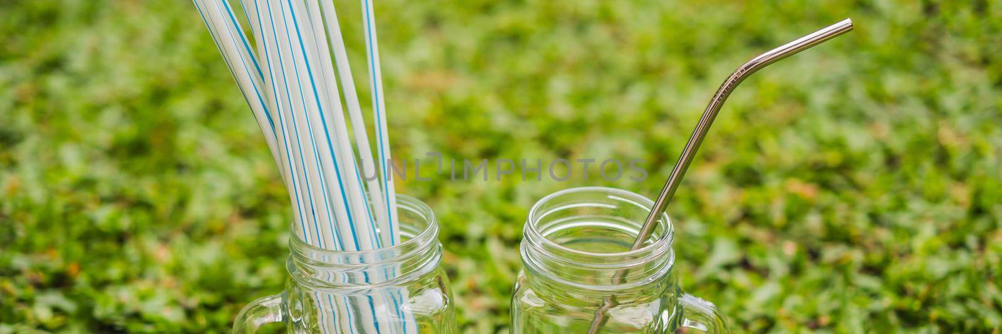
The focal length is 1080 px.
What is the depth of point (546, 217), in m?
0.551
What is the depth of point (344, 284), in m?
0.505
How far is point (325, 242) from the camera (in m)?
0.501
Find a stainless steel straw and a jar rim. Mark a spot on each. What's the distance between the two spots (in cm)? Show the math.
Stainless steel straw: at (716, 108), depth: about 48.4 cm
Jar rim: at (593, 254), depth: about 49.3 cm
Gap across the image: about 8.5 cm
Depth gap = 49.3 - 48.4 = 0.9 cm
Distance = sqrt(gap across the image^2 + depth gap^2) = sqrt(8.5^2 + 0.9^2) = 8.5 cm
